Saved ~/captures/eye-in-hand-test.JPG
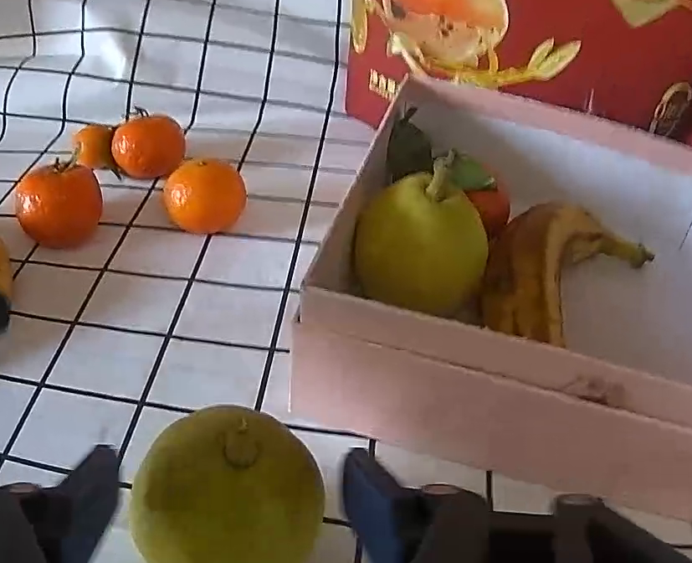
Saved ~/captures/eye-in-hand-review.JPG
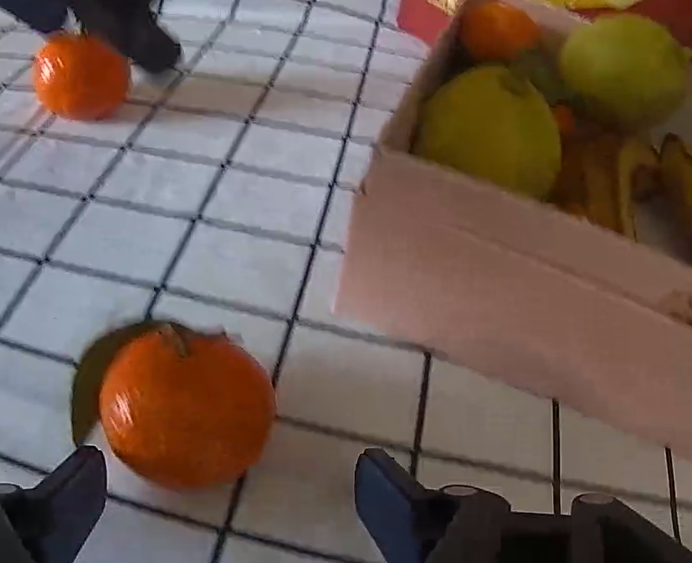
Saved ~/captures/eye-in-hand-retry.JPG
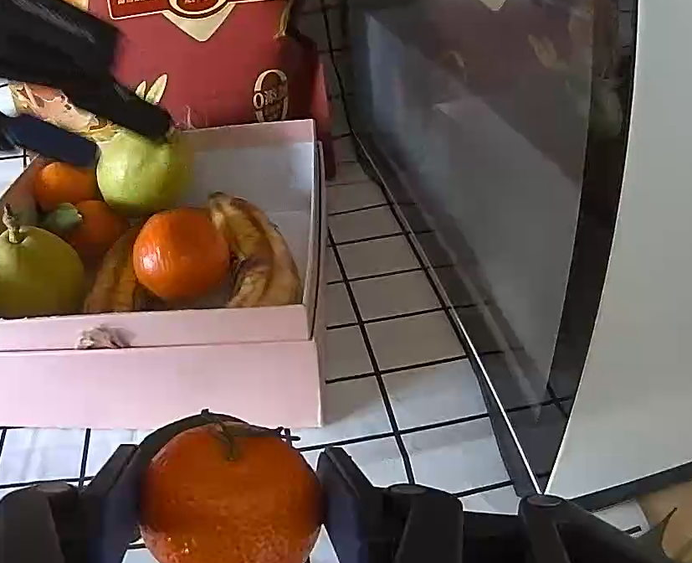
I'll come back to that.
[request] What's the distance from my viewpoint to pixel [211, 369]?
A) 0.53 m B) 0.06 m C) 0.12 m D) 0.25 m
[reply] D) 0.25 m
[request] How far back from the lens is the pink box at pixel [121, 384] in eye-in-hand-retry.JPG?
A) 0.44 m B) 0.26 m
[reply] B) 0.26 m
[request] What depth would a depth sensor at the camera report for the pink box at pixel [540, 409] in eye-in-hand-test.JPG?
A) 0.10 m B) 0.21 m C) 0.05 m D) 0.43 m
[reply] B) 0.21 m
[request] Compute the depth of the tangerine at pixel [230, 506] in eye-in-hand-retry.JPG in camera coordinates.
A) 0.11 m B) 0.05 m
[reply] A) 0.11 m
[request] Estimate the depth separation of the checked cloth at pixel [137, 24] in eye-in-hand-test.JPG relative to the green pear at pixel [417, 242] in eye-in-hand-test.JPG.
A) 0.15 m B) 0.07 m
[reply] A) 0.15 m
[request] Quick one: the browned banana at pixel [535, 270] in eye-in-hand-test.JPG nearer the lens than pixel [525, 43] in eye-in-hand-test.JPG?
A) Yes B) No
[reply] A) Yes
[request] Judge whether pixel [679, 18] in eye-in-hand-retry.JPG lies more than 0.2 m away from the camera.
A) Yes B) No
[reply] B) No
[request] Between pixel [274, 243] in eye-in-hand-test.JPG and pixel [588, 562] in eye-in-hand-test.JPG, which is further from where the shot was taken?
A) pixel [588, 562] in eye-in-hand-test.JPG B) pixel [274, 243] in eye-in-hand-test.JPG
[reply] B) pixel [274, 243] in eye-in-hand-test.JPG
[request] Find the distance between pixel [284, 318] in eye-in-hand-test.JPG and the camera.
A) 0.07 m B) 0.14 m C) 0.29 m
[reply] C) 0.29 m
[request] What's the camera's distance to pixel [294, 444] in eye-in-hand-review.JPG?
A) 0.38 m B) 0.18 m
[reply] B) 0.18 m
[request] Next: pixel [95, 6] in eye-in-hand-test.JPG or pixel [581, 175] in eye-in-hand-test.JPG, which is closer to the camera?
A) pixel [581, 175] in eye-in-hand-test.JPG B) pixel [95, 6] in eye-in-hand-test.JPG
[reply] A) pixel [581, 175] in eye-in-hand-test.JPG
